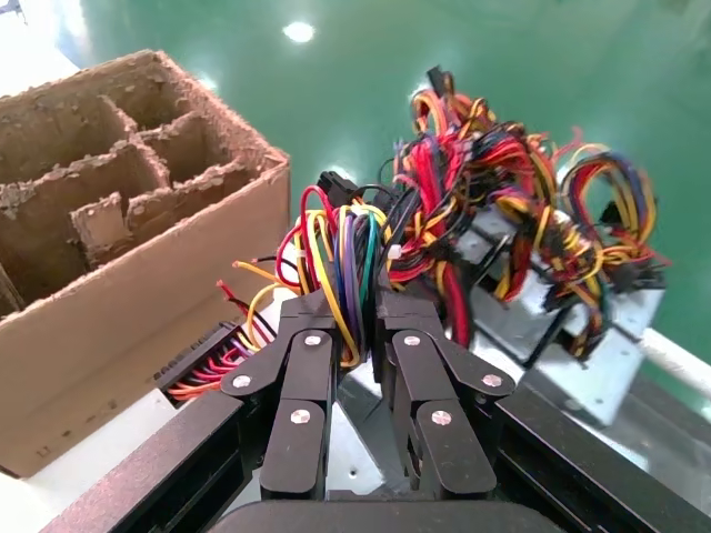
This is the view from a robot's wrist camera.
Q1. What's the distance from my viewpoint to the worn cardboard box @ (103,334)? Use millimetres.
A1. 437 mm

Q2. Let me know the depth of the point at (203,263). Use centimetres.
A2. 49.0 cm

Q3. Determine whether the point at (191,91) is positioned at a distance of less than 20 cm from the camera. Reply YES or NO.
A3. NO

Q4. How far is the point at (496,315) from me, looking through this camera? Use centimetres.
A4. 37.6 cm

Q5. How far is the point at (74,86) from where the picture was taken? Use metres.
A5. 0.531 m

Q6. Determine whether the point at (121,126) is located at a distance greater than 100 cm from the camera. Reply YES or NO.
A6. NO

